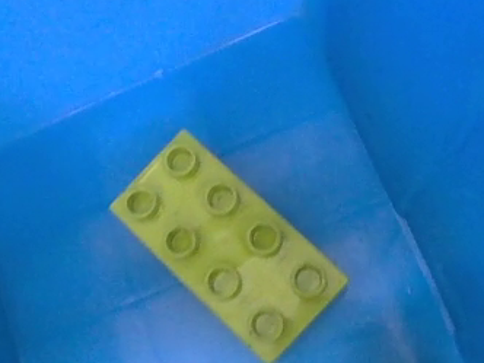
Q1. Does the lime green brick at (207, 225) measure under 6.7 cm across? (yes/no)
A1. Yes

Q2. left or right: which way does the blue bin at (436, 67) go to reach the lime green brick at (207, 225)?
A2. Left

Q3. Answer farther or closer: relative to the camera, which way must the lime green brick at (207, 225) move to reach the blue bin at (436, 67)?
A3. Closer

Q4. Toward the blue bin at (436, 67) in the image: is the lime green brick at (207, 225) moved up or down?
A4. Up

